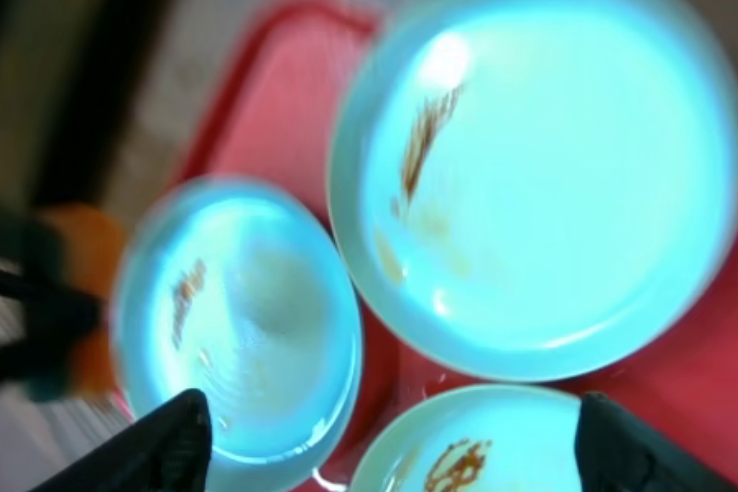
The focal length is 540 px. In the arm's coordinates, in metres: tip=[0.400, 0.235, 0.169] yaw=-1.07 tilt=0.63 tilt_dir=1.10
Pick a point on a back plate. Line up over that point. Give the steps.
Back plate: pixel (539, 157)
Where the gripper would land: (531, 321)
Error right in the image: about 0.006 m
Error up in the image: about 0.077 m
Image right, in the arm's axes = (cos(yaw), sin(yaw)) = (cos(-1.07), sin(-1.07)) = (0.480, -0.877)
Image up, in the arm's axes = (-sin(yaw), cos(yaw)) = (0.877, 0.480)
Move = error right * image right + error up * image up = 0.006 * (0.480, -0.877) + 0.077 * (0.877, 0.480) = (0.070, 0.032) m
New position = tip + move = (0.400, 0.235) + (0.070, 0.032) = (0.470, 0.267) m
Distance to move = sqrt(0.070^2 + 0.032^2) = 0.077 m
Lined up before moving (within 0.02 m)? 0.077 >= 0.02, so no
